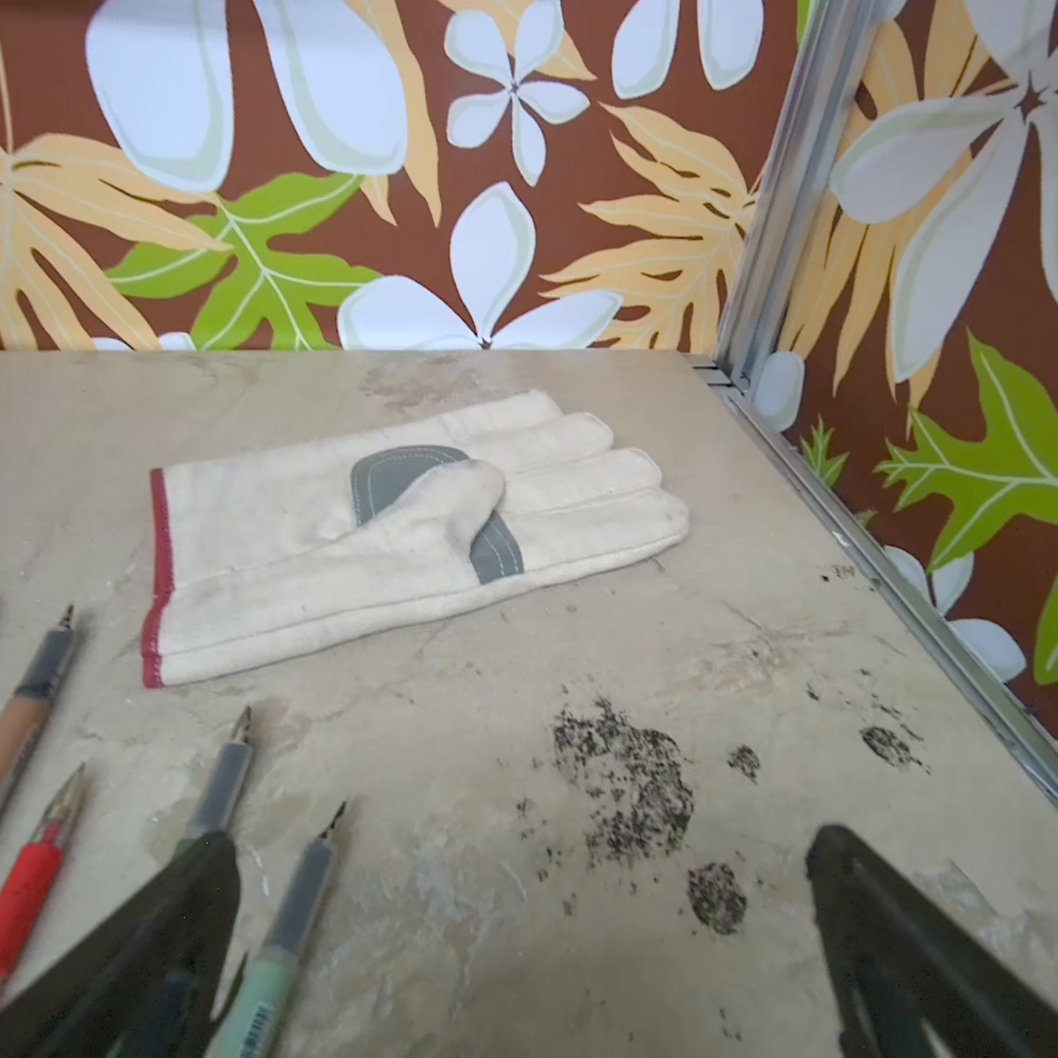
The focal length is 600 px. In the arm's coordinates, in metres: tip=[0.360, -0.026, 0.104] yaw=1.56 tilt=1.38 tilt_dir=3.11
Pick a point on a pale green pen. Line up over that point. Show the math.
Pale green pen: at (271, 972)
Where the gripper would land: (485, 1049)
Offset right in the image: about -0.057 m
Offset up in the image: about 0.014 m
Image right, in the arm's axes = (cos(yaw), sin(yaw)) = (cos(1.56), sin(1.56)) = (0.011, 1.000)
Image up, in the arm's axes = (-sin(yaw), cos(yaw)) = (-1.000, 0.011)
Move = offset right * image right + offset up * image up = -0.057 * (0.011, 1.000) + 0.014 * (-1.000, 0.011) = (-0.015, -0.057) m
Goal = tip + move = (0.360, -0.026) + (-0.015, -0.057) = (0.345, -0.083) m
Length of the move = sqrt((-0.015)^2 + (-0.057)^2) = 0.059 m
Lined up to begin with (within 0.02 m)? 0.059 >= 0.02, so no
